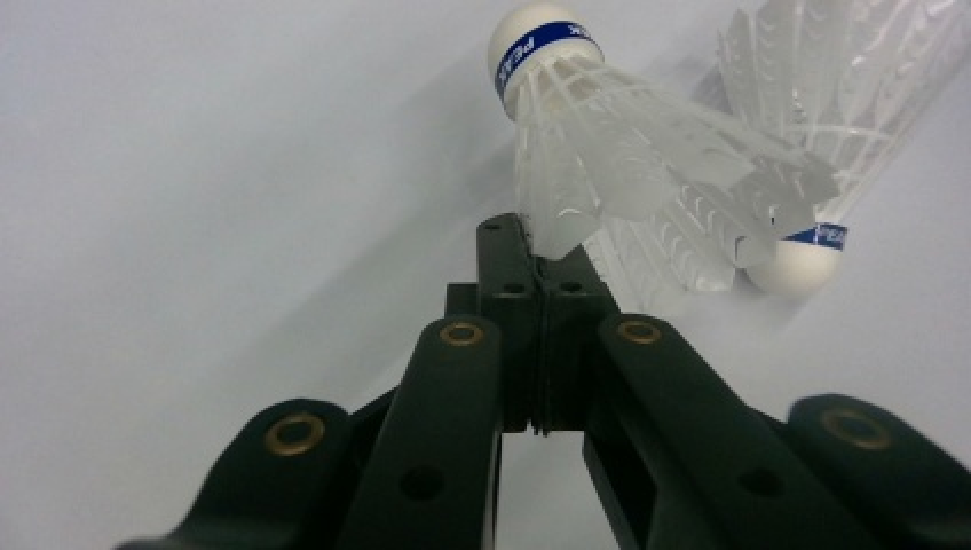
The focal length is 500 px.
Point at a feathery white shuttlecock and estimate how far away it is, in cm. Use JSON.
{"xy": [651, 179], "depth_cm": 9.2}
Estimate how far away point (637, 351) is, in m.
0.07
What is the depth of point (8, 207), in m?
0.15
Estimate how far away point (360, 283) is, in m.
0.15
